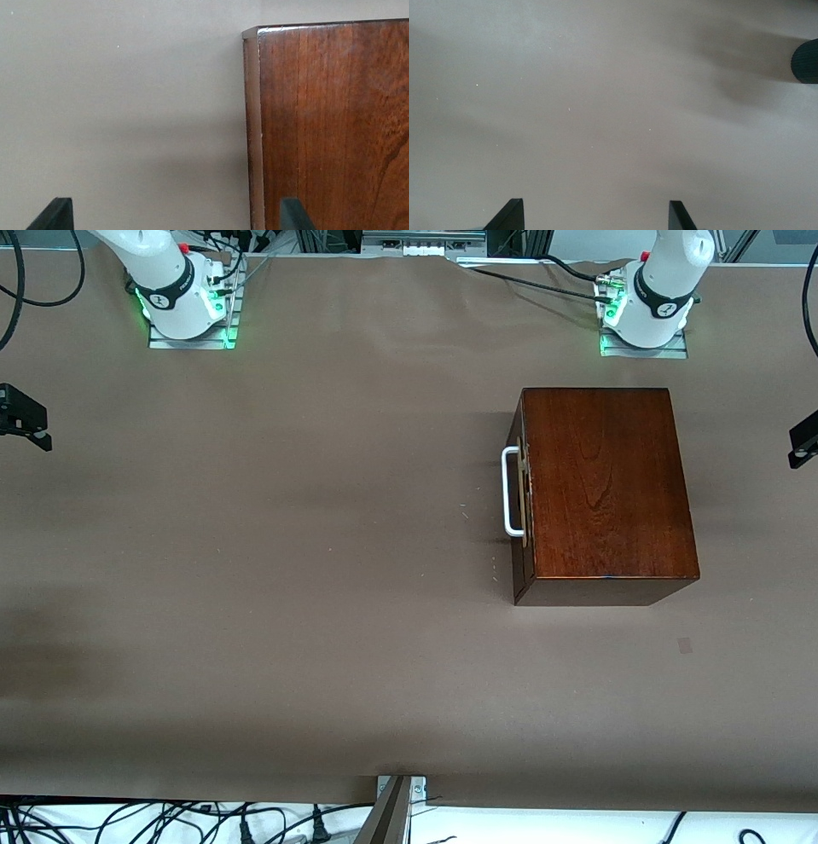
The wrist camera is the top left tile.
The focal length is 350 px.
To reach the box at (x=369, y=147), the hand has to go right.
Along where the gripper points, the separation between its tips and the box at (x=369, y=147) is 0.197 meters.
